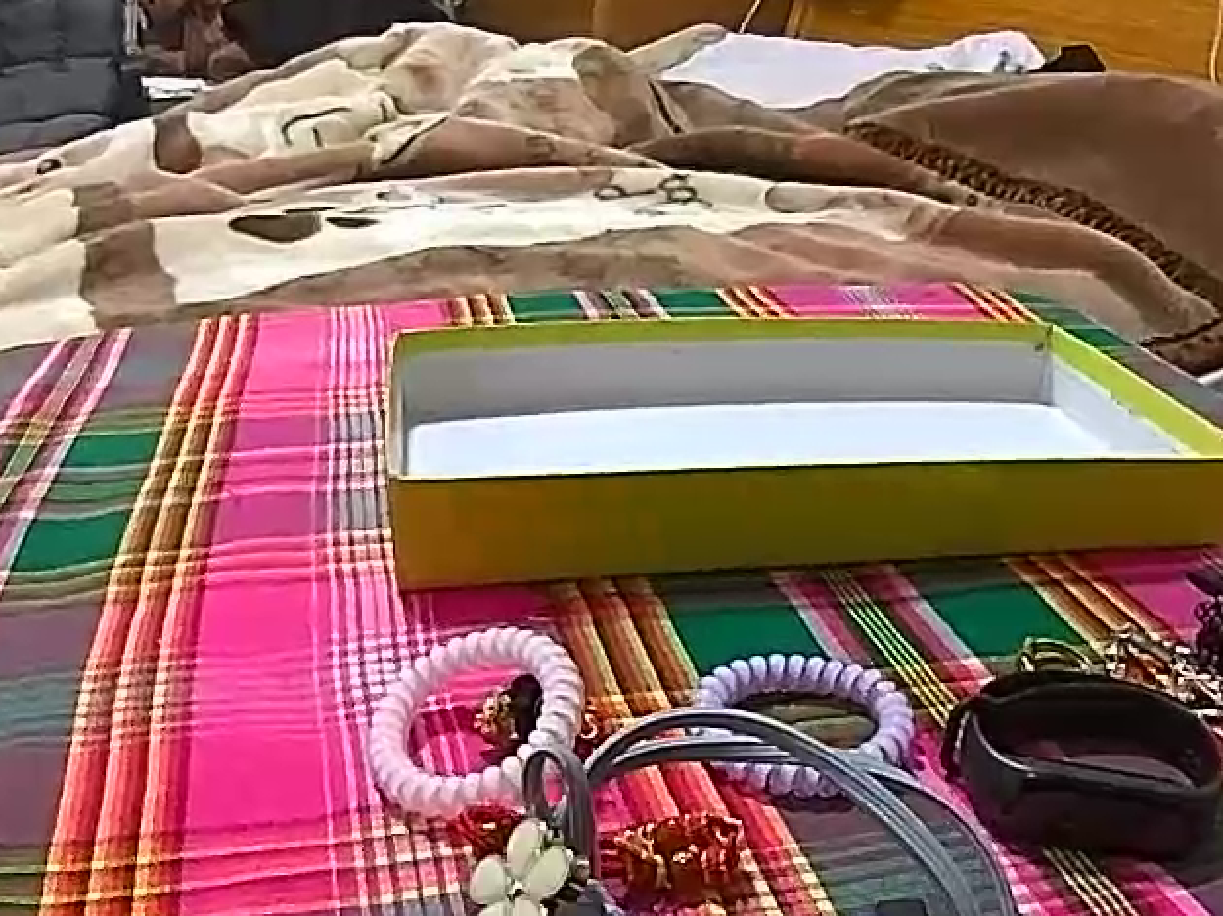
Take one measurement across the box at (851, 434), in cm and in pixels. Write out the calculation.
True size ≈ 30.1 cm
Endpoints: (388, 460), (1201, 416)
Size in the image = sqrt((1201 - 388)^2 + (460 - 416)^2) = 814 px
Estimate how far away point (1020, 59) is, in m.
1.66
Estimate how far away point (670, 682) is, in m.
0.30
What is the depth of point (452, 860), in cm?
24.1
